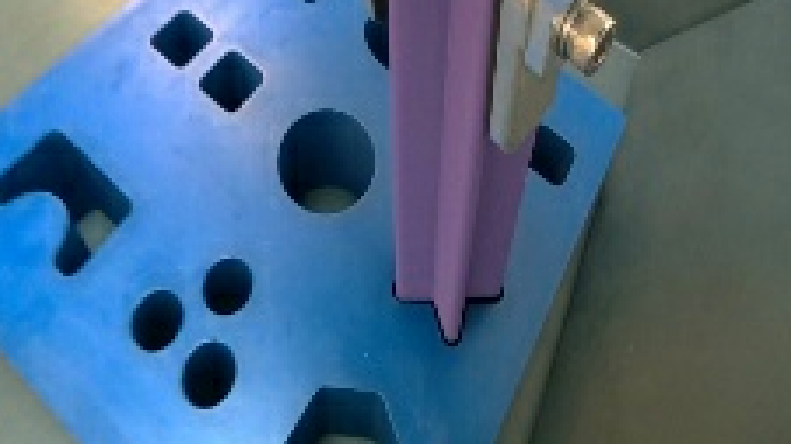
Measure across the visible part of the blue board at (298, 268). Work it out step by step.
Physical span: about 22.5 cm
Endpoints: (41, 84), (501, 414)
Apparent span = sqrt((501 - 41)^2 + (414 - 84)^2) = 566 px
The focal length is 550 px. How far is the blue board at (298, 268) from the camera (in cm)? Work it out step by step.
Depth = focal length * physical span / apparent span = 550 * 22.5 / 566 = 21.9 cm
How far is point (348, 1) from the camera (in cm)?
29.0
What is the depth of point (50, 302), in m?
0.20
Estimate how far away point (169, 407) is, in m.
0.19
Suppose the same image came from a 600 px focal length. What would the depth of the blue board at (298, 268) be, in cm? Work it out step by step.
Depth = focal length * physical span / apparent span = 600 * 22.5 / 566 = 23.9 cm
